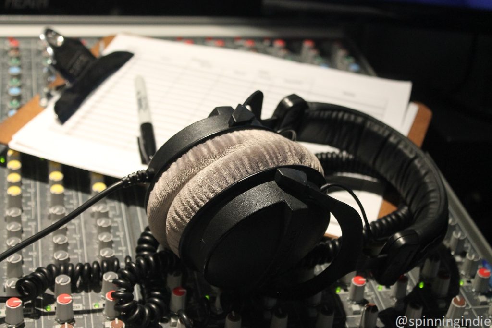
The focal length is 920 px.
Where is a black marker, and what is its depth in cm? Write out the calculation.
Location: (144, 122)
Edges: (139, 75), (148, 162)
Span in pixels = √((148 - 139)² + (162 - 75)²) = 87 px
Real span ≈ 6.9 cm
Depth = focal length · real span / span in pixels = 920 · 6.9 / 87 = 73.0 cm
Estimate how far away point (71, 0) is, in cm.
92.2
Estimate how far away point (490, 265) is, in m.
0.66
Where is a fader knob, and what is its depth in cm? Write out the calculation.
Location: (64, 308)
Edges: (64, 293), (64, 322)
Span in pixels = 322 - 293 = 29 px
Real span ≈ 1.8 cm
Depth = focal length · real span / span in pixels = 920 · 1.8 / 29 = 57.1 cm
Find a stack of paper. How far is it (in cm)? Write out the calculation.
Location: (195, 100)
Edges: (15, 135), (407, 82)
Span in pixels = √((407 - 15)² + (135 - 82)²) = 396 px
Real span ≈ 34.8 cm
Depth = focal length · real span / span in pixels = 920 · 34.8 / 396 = 80.8 cm
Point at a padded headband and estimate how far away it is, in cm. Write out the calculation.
Location: (378, 158)
Edges: (292, 95), (448, 216)
Span in pixels = √((448 - 292)² + (216 - 95)²) = 197 px
Real span ≈ 14.7 cm
Depth = focal length · real span / span in pixels = 920 · 14.7 / 197 = 68.6 cm
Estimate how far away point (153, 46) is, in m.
0.86
